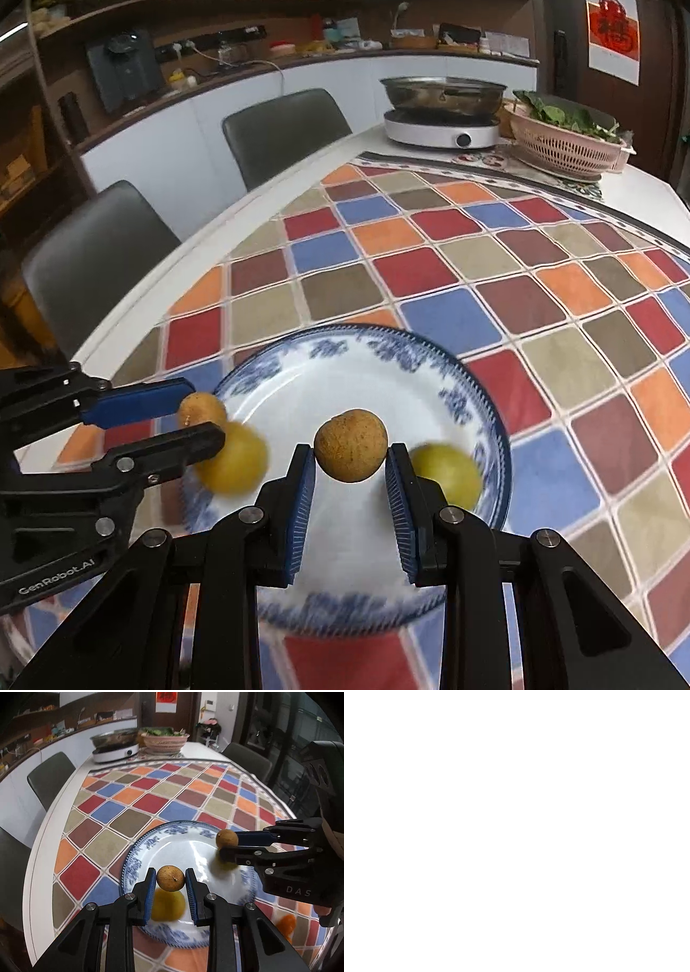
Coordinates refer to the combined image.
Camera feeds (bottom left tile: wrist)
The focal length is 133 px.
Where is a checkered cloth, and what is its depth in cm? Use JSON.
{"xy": [150, 804], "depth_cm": 31.0}
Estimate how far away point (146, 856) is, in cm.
21.3
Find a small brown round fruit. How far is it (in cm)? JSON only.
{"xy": [170, 878], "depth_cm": 11.8}
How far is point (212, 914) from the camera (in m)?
0.067
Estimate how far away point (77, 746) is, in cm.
105.4
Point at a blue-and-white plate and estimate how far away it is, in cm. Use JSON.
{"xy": [137, 855], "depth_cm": 21.0}
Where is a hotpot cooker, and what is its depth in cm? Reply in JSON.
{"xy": [116, 748], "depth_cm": 47.6}
